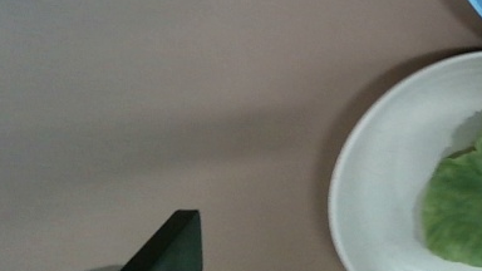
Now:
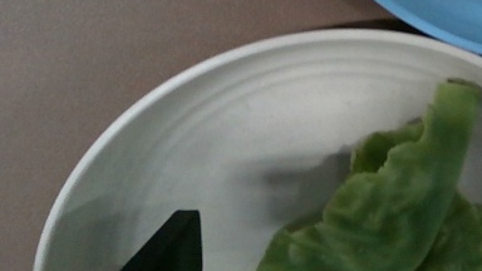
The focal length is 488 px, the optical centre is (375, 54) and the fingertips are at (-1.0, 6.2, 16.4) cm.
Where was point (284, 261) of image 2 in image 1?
[444, 177]
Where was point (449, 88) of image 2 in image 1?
out of view
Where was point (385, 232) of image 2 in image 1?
out of view
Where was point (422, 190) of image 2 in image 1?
out of view
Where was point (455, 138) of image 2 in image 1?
out of view
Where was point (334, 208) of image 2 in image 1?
out of view
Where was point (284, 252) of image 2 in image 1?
[444, 173]
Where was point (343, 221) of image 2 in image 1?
out of view
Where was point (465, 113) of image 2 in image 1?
out of view
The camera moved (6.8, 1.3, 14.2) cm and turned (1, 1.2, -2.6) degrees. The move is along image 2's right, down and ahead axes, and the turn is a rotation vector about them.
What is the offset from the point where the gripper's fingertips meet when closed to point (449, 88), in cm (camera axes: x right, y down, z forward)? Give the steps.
Match in image 1: out of view, so can't triangulate
Estimated depth ≈ 15.8 cm
Right of the camera = (x − centre x) × depth / focal length = (449 − 375) × 15.8 / 488 = 2.4 cm
Down from the camera = (y − centre y) × depth / focal length = (88 − 54) × 15.8 / 488 = 1.1 cm
From the fingertips = (right, down, depth) − fingertips = (2.4, 1.1, 15.8) − (-1.0, 6.2, 16.4) = (3.4, -5.1, -0.6) cm
Between the fingers? no
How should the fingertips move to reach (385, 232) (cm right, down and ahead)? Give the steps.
Match in image 1: out of view, so can't triangulate
Estimated depth ≈ 15.8 cm
Right of the camera = (x − centre x) × depth / focal length = (385 − 375) × 15.8 / 488 = 0.3 cm
Down from the camera = (y − centre y) × depth / focal length = (232 − 54) × 15.8 / 488 = 5.8 cm
From the fingertips = (right, down, depth) − fingertips = (0.3, 5.8, 15.8) − (-1.0, 6.2, 16.4) = (1.3, -0.4, -0.6) cm
Between the fingers? yes
